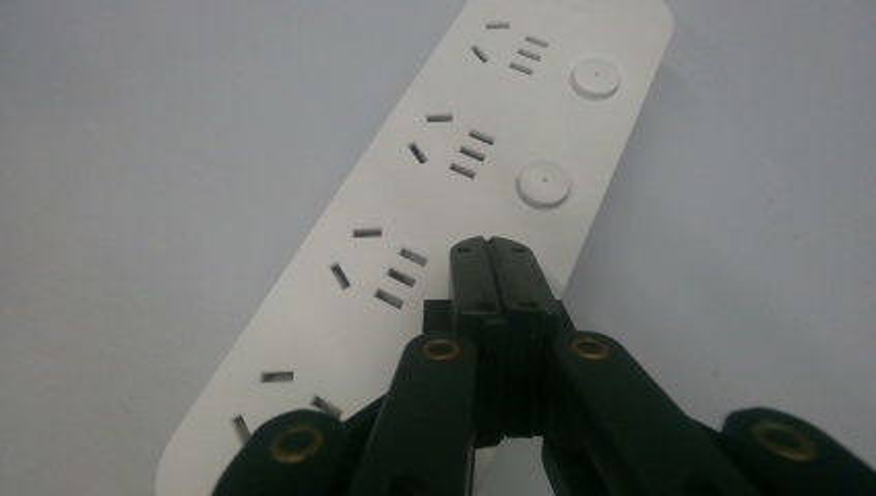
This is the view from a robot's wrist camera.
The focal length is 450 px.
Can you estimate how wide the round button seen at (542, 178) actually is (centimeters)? 1.5
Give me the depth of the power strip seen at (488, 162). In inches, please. 5.1
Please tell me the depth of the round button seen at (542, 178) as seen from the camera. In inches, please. 4.9
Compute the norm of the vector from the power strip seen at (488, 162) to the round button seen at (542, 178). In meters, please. 0.016
